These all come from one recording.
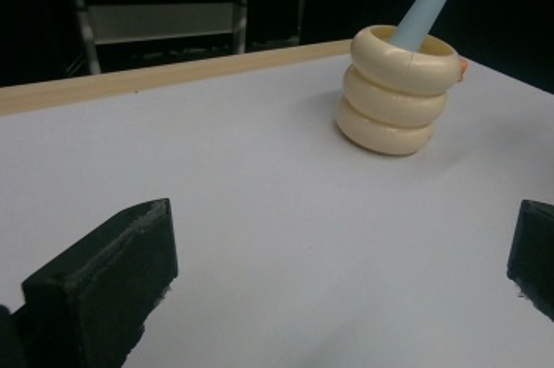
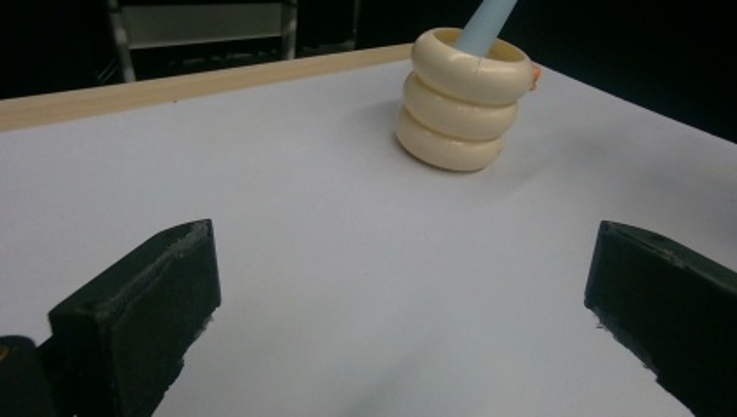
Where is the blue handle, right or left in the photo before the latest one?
Right
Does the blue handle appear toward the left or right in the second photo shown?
Right
